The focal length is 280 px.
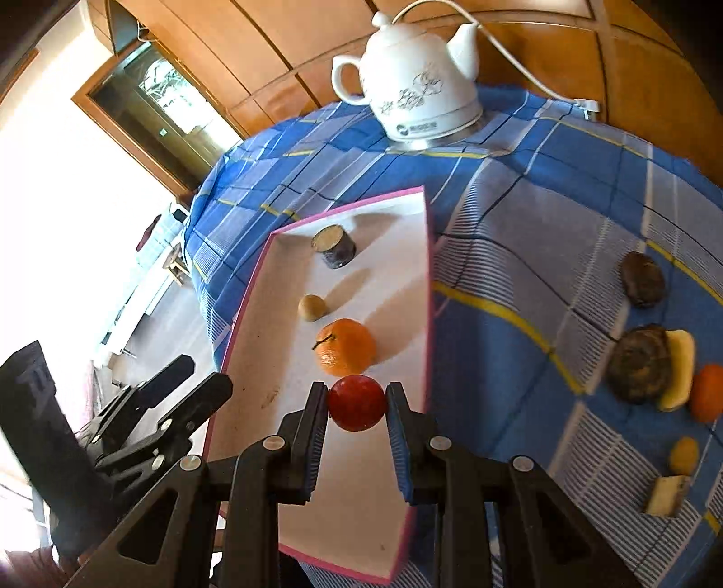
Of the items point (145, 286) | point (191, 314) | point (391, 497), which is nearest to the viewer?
point (391, 497)

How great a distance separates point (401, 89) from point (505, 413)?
33.8 centimetres

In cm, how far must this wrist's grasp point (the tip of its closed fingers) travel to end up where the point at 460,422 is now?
6.6

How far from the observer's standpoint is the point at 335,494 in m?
0.166

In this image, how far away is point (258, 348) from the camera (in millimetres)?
271

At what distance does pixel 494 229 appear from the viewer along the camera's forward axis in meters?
0.185

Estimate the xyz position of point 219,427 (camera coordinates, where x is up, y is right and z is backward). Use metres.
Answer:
(-0.105, -0.129, -0.225)

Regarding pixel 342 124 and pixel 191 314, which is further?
pixel 191 314

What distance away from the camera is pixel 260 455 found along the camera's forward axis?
7.2cm

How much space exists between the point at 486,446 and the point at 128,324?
2.789 m

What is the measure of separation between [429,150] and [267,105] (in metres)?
0.893

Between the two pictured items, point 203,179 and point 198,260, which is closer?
point 198,260

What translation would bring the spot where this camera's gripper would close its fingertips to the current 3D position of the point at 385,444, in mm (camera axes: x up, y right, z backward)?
(-48, 18, -39)

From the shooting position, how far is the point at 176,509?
0.046m

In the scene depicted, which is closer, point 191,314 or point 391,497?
point 391,497

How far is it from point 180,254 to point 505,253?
2.153 metres

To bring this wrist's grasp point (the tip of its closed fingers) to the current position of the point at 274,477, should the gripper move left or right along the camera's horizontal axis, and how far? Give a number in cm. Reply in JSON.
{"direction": "left", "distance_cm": 2.5}

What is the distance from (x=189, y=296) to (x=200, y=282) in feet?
5.270

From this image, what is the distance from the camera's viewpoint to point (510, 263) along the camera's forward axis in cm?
16.6

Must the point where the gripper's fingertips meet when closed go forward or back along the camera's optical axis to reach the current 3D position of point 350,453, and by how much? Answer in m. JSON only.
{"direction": "forward", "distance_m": 0.047}

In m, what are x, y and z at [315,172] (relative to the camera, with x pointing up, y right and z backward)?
(0.226, -0.064, -0.394)

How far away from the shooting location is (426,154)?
11.60 inches

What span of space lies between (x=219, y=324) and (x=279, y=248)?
121mm

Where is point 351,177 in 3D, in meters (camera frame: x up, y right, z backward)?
(0.189, -0.006, -0.348)

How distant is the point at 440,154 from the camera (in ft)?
0.919

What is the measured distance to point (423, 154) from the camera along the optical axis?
0.298 m

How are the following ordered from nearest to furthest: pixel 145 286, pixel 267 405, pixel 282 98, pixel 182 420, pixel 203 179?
pixel 182 420 → pixel 267 405 → pixel 282 98 → pixel 145 286 → pixel 203 179
